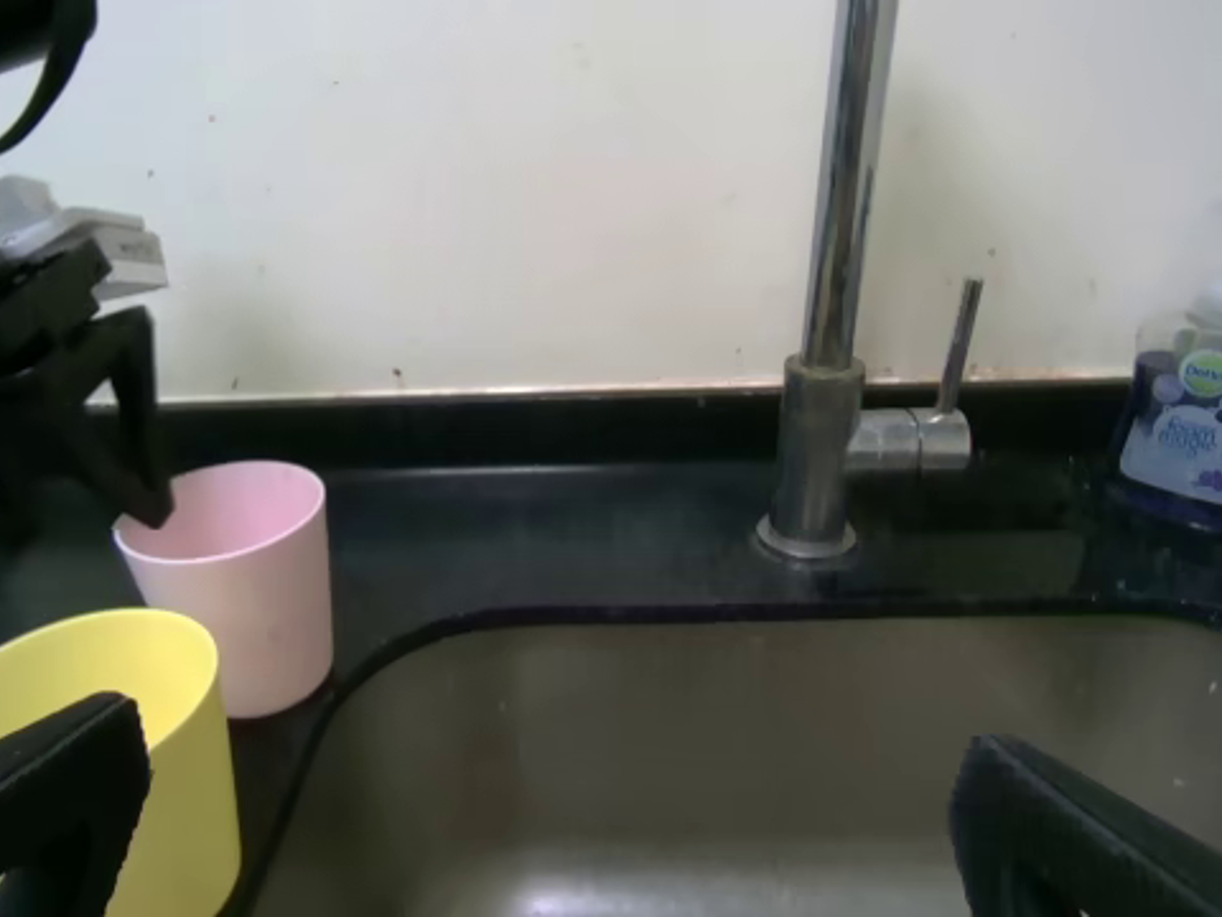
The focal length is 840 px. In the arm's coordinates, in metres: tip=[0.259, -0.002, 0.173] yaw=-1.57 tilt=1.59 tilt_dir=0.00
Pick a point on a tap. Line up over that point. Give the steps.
Tap: pixel (838, 284)
Going straight down, the gripper lands: below the image
Offset right in the image ≈ 0.120 m
Offset up in the image ≈ 0.294 m
Image right, in the arm's axes = (cos(yaw), sin(yaw)) = (cos(-1.57), sin(-1.57)) = (0.001, -1.000)
Image up, in the arm's axes = (-sin(yaw), cos(yaw)) = (1.000, 0.001)
Move = offset right × image right + offset up × image up = 0.120 × (0.001, -1.000) + 0.294 × (1.000, 0.001) = (0.294, -0.120) m
Target = tip + move = (0.259, -0.002) + (0.294, -0.120) = (0.553, -0.122) m
Length of the move = √(0.294² + (-0.120)²) = 0.318 m
Already lined up (within 0.02 m)? 0.318 ≥ 0.02, so no
